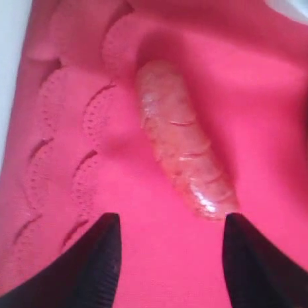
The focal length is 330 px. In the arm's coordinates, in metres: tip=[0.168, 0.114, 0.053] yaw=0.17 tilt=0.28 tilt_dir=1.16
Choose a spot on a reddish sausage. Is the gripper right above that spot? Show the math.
Reddish sausage: pixel (178, 160)
Where the gripper would land: (152, 191)
Error right in the picture ~ 0.010 m
Error up in the picture ~ 0.022 m
Picture right, in the arm's axes = (cos(yaw), sin(yaw)) = (cos(0.17), sin(0.17)) = (0.986, 0.169)
Picture up, in the arm's axes = (-sin(yaw), cos(yaw)) = (-0.169, 0.986)
Move = error right * picture right + error up * picture up = 0.010 * (0.986, 0.169) + 0.022 * (-0.169, 0.986) = (0.006, 0.023) m
Goal = tip + move = (0.168, 0.114) + (0.006, 0.023) = (0.174, 0.137) m
Length of the move = sqrt(0.006**2 + 0.023**2) = 0.024 m
Lined up (within 0.02 m)? 0.024 >= 0.02, so no
